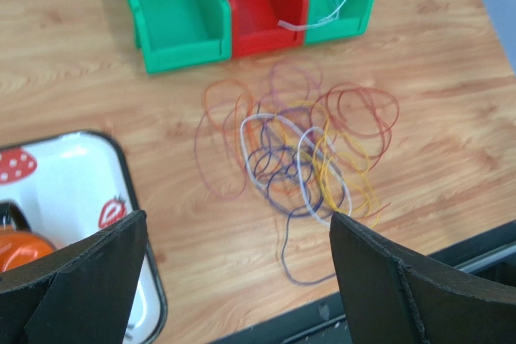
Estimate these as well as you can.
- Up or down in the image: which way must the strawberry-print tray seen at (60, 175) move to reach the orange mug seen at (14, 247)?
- down
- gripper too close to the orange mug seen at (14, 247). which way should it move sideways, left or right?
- right
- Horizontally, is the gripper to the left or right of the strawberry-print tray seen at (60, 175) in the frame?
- right
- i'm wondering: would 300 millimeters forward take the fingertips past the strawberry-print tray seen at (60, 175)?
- yep
